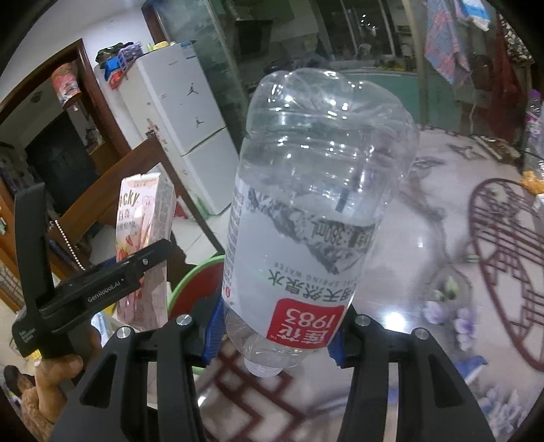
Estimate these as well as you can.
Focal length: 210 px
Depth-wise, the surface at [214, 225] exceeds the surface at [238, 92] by 1 foot.
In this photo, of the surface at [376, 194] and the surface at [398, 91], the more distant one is the surface at [398, 91].
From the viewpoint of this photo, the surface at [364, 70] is 6 feet away.
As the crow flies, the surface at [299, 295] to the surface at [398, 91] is 9 feet.
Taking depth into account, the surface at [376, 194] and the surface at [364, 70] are 9 feet apart.
